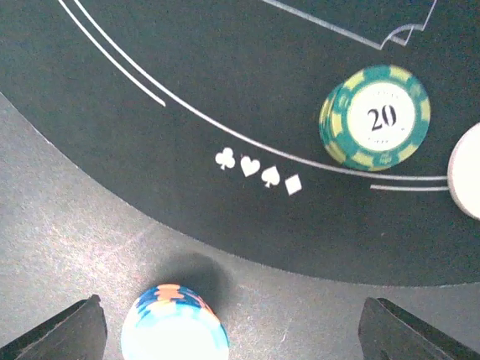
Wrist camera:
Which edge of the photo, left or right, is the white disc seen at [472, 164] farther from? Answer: left
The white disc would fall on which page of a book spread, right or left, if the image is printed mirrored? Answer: left
